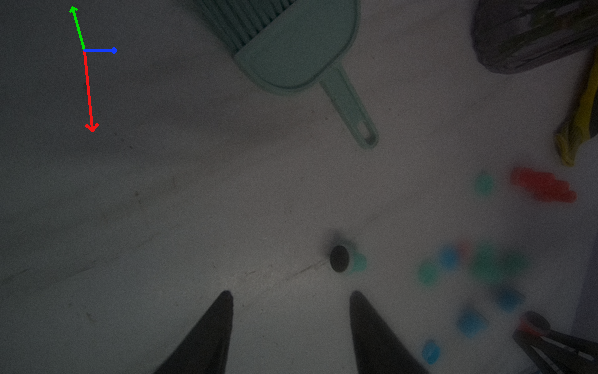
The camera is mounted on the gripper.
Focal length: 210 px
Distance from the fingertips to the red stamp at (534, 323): 0.39m.
